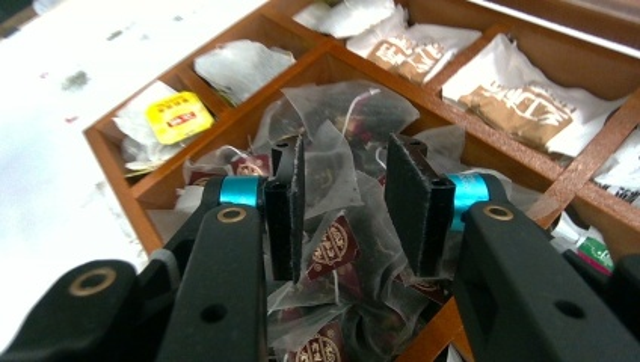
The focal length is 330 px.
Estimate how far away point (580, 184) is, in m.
0.11
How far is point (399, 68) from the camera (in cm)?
16.1
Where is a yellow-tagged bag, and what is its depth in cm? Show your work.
Location: (178, 116)
Opposite edges: (153, 127), (203, 106)
Span in pixels = √((203 - 153)² + (127 - 106)²) = 54 px
Real span ≈ 2.7 cm
Depth = focal length × real span / span in pixels = 330 × 2.7 / 54 = 16.5 cm
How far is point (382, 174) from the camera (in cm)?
13.0
